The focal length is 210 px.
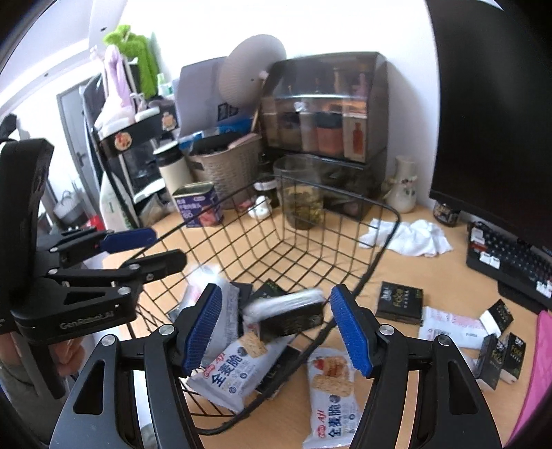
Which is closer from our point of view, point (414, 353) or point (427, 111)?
point (414, 353)

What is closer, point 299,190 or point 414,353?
point 414,353

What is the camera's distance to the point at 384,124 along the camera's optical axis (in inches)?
13.74

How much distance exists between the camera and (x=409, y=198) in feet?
1.261

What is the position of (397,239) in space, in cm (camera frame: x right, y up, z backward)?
(21.4, -1.4, -32.7)

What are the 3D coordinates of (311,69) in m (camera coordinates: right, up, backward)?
(0.071, 0.321, -0.327)

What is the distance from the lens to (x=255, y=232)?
441mm

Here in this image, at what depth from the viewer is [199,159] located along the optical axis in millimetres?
418

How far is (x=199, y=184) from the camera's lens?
1.428ft

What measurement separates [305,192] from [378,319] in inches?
10.14

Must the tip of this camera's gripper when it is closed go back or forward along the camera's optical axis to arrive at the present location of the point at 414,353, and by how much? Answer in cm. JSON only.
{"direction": "back", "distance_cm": 6.8}

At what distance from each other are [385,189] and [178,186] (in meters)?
0.478

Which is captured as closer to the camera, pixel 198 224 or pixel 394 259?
pixel 394 259

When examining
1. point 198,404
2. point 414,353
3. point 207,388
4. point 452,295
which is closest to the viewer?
point 414,353

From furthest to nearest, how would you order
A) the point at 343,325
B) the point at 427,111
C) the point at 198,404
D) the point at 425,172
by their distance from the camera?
the point at 425,172 > the point at 427,111 > the point at 198,404 > the point at 343,325

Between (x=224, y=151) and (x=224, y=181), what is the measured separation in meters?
0.068

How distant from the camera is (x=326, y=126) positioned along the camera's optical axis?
34.6 centimetres

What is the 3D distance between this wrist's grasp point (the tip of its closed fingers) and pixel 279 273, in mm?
220

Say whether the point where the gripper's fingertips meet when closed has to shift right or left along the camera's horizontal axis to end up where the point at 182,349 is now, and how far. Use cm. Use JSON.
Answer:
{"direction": "left", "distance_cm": 3.5}

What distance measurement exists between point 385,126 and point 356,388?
0.453m

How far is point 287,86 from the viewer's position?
362 millimetres

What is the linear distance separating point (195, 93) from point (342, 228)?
1.385 feet

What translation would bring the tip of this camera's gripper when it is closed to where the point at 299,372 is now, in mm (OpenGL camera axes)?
(28, -125, -76)

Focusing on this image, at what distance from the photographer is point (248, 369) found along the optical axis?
6.60 inches

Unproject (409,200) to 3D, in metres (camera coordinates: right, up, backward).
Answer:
(0.288, 0.068, -0.388)

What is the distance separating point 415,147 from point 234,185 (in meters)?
0.416

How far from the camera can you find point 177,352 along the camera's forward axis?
0.210ft
